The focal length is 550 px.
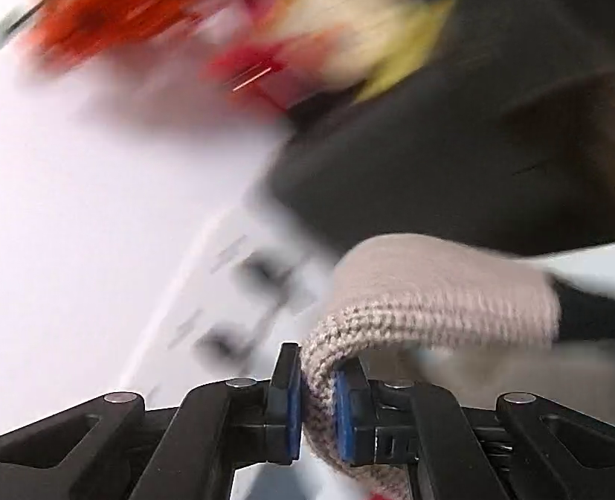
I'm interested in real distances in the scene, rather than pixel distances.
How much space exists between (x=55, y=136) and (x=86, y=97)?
51mm

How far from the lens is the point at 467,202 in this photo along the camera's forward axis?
1.246 feet

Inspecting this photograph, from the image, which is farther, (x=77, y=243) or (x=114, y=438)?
(x=77, y=243)

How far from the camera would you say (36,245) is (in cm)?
46.1

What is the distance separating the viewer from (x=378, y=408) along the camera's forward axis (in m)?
0.10

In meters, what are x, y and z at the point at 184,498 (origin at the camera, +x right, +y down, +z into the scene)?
(-0.015, 0.031, 0.062)

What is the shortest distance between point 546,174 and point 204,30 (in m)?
0.40

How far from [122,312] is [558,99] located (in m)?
0.39

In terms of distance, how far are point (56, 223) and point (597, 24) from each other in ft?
1.55

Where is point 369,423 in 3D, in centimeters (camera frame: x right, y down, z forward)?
(1.0, 3.0, 9.1)

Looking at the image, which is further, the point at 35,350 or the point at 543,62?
the point at 35,350

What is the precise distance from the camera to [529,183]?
338mm

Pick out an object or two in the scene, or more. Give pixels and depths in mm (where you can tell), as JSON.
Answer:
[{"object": "black box-shaped appliance", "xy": [494, 124], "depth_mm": 316}, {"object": "beige knitted sleeve", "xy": [421, 295]}]

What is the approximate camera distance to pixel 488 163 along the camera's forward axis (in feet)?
1.13

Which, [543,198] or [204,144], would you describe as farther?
[204,144]

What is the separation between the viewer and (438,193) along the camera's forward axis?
39.2cm

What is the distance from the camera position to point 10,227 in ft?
1.49

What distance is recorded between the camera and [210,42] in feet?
1.84
